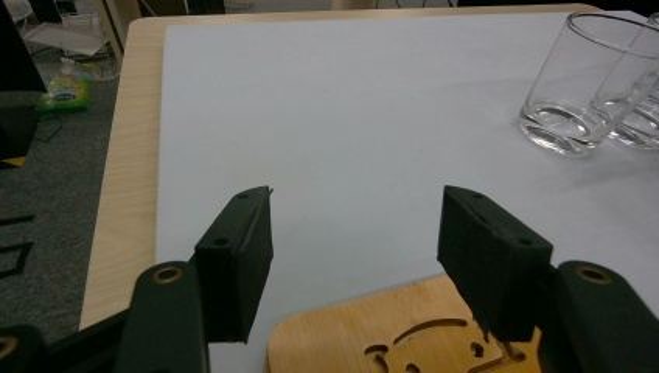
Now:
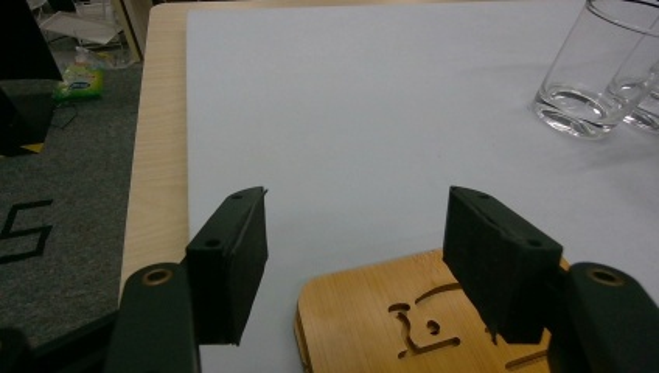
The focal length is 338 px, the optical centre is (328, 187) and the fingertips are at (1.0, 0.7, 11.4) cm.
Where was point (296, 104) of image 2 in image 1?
[275, 120]
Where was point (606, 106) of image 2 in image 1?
[591, 122]
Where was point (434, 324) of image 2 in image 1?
[414, 367]
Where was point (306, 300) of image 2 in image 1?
[277, 344]
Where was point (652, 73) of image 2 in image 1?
[635, 89]
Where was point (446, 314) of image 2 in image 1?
[426, 356]
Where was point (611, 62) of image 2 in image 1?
[593, 79]
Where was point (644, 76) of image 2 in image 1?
[627, 92]
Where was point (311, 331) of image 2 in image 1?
out of view
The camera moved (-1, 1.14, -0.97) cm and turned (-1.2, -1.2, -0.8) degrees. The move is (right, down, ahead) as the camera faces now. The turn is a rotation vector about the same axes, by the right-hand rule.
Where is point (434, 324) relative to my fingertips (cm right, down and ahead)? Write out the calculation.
Match in image 1: (414, 367)
Lens distortion: small
Without the rotation = (414, 367) rotated by (1.2, 1.2, 0.8) degrees = (418, 360)
Parallax in y = 360 - 324 = 36 px
Pixels from centre = 360 - 187 = 173 px
Depth = (focal length * move down - pixels from centre * move ahead) / parallax = (338 * 1.14 - 173 * (-0.97)) / 36 = (385.32 - (-167.81)) / 36 = 553.13 / 36 = 15.4 cm
Right of the camera = (x - centre x) * depth / focal length = (434 - 328) * 15.4 / 338 = 4.8 cm
Down from the camera = (y - centre y) * depth / focal length = (324 - 187) * 15.4 / 338 = 6.2 cm
Offset = (right, down, depth) - fingertips = (4.8, 6.2, 15.4) - (1.0, 0.7, 11.4) = (3.8, 5.5, 4.0) cm
Between the fingers? no
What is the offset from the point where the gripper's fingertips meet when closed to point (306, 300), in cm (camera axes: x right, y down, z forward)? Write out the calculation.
Match in image 1: (277, 344)
Lens distortion: small
Without the rotation = (277, 344) rotated by (1.2, 1.2, 0.8) degrees = (283, 334)
Parallax in y = 334 - 300 = 34 px
Pixels from centre = 334 - 187 = 147 px
Depth = (focal length * move down - pixels from centre * move ahead) / parallax = (338 * 1.14 - 147 * (-0.97)) / 34 = (385.32 - (-142.59)) / 34 = 527.91 / 34 = 15.5 cm
Right of the camera = (x - centre x) * depth / focal length = (306 - 328) * 15.5 / 338 = -1.0 cm
Down from the camera = (y - centre y) * depth / focal length = (300 - 187) * 15.5 / 338 = 5.2 cm
Offset = (right, down, depth) - fingertips = (-1.0, 5.2, 15.5) - (1.0, 0.7, 11.4) = (-2.0, 4.5, 4.1) cm
Between the fingers? no
